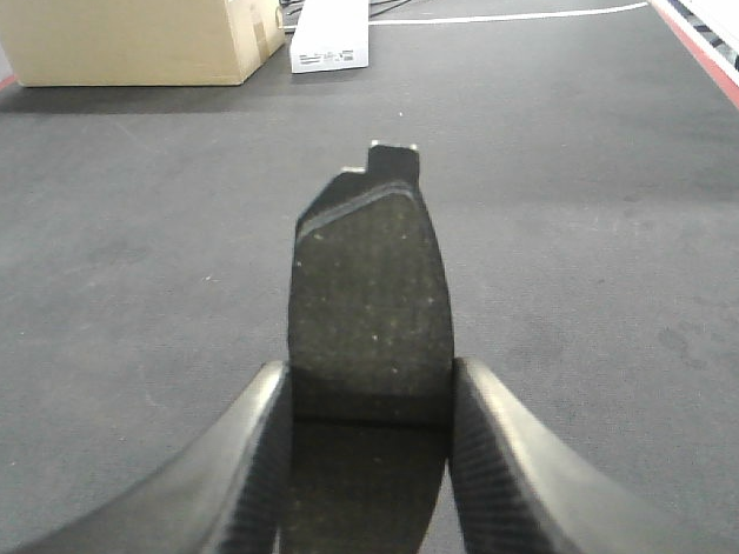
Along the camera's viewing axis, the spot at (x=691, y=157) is 68.7 cm out.
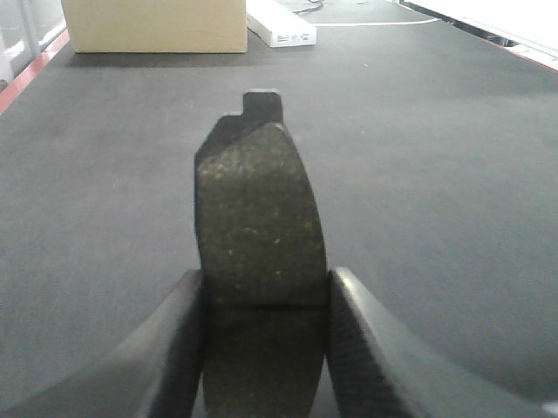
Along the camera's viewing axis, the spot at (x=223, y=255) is 11.6 cm out.
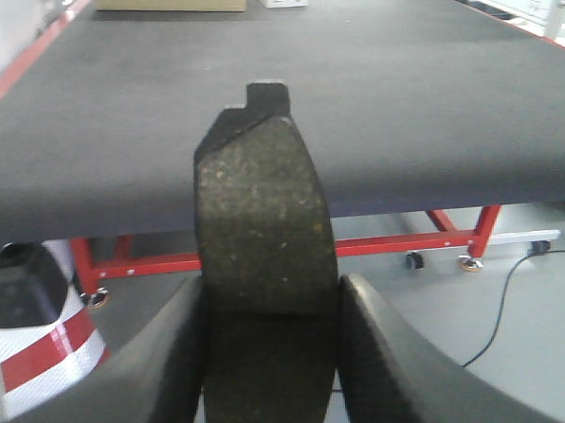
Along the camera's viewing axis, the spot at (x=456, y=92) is 89.2 cm out.
